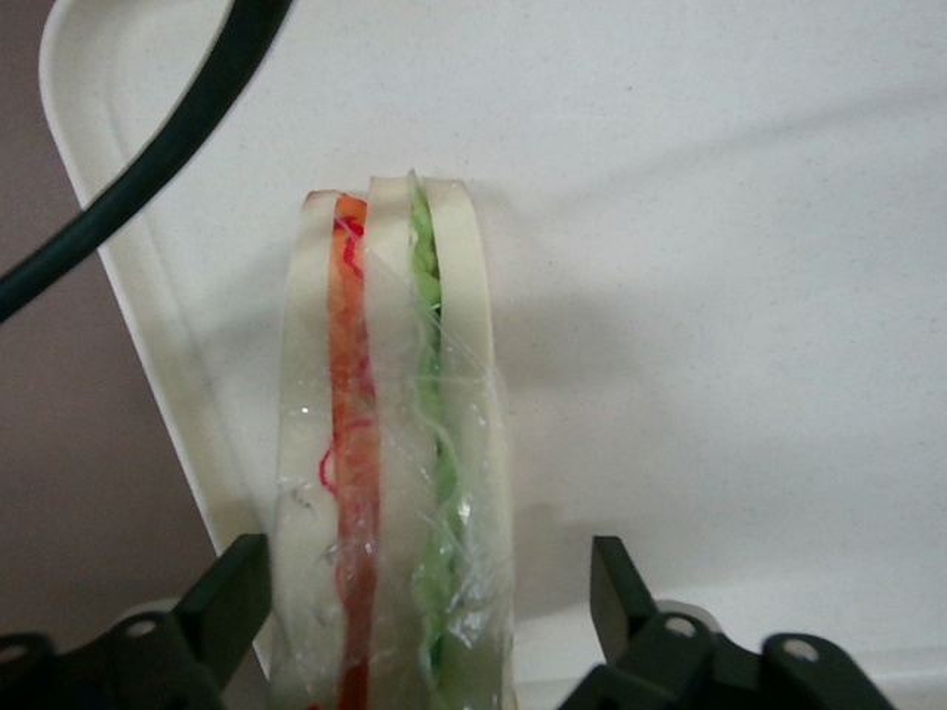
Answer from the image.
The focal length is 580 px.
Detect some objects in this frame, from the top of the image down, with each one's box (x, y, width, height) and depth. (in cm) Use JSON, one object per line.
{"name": "white plastic tray", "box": [41, 0, 906, 710], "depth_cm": 15.7}
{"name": "wrapped sandwich", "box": [271, 175, 242, 535], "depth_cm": 11.9}

